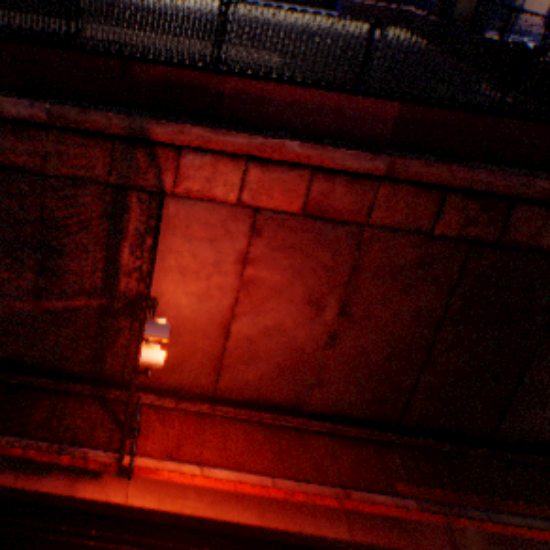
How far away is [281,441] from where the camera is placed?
13.5 m

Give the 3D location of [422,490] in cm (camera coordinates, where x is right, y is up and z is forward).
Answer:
(271, -408, 1343)

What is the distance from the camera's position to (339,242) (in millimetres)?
11870

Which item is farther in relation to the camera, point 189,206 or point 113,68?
point 189,206

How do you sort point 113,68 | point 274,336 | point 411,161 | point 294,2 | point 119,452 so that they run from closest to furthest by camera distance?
point 113,68 → point 411,161 → point 119,452 → point 274,336 → point 294,2

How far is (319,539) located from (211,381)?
3.45 meters

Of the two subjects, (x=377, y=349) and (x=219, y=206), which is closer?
(x=219, y=206)

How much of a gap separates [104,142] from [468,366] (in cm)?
867

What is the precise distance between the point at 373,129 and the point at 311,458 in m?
6.77

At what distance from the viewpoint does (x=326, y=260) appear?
39.6ft

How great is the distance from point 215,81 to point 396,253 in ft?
15.6

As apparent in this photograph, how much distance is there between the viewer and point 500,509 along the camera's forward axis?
44.7ft

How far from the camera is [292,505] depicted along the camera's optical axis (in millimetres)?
12203

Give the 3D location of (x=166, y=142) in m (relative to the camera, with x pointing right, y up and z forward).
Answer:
(-1.88, 2.31, 10.18)

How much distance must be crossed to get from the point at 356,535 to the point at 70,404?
19.4 feet

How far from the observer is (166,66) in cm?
983

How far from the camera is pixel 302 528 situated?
11.9 meters

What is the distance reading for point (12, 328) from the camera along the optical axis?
12.2 m

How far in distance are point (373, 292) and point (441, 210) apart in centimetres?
208

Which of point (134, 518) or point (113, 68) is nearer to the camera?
point (113, 68)

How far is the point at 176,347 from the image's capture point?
12811 mm

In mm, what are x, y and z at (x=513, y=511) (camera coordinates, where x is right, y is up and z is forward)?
(4380, -4398, 13668)

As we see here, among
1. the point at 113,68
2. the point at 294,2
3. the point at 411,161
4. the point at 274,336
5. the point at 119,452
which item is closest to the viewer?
the point at 113,68
